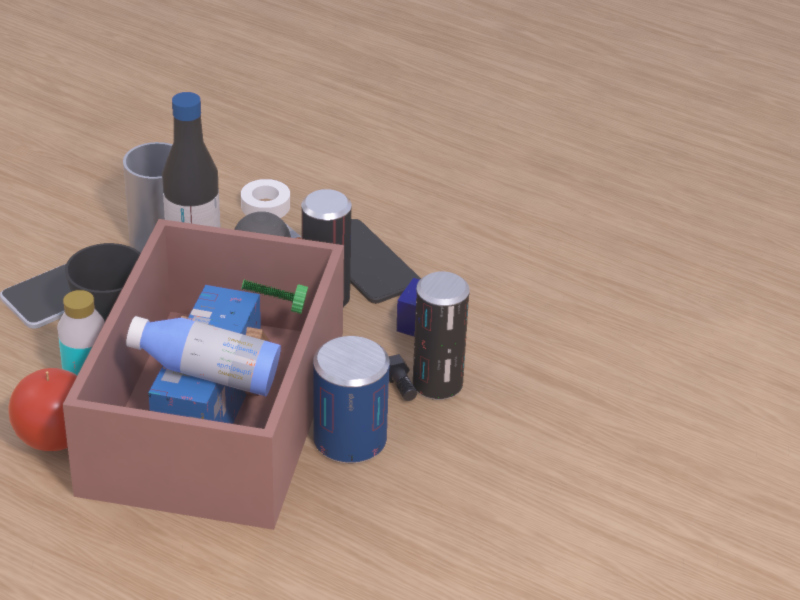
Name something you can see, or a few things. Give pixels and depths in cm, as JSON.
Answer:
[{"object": "can", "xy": [440, 335], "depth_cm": 181.2}, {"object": "phone", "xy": [376, 266], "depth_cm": 203.2}]

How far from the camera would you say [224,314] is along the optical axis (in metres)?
1.818

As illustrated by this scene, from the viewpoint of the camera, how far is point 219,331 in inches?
67.92

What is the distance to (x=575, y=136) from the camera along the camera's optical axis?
226.6 centimetres

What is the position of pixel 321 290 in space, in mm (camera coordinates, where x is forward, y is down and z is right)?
(1815, -10, -79)

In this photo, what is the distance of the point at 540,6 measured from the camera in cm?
252.1

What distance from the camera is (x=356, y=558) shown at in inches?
66.69

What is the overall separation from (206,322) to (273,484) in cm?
20.9

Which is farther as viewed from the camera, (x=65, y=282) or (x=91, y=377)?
(x=65, y=282)

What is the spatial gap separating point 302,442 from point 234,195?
0.445m

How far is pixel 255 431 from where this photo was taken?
165.1 cm

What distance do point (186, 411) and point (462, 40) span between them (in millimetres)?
897

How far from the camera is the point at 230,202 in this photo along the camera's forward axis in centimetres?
213.4

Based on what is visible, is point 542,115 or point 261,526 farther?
point 542,115

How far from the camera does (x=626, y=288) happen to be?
2.027 meters

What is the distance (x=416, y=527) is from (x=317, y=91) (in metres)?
0.785

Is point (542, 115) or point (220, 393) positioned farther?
point (542, 115)

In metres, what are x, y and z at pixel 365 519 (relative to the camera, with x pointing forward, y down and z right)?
(1.734, 0.211, -0.033)
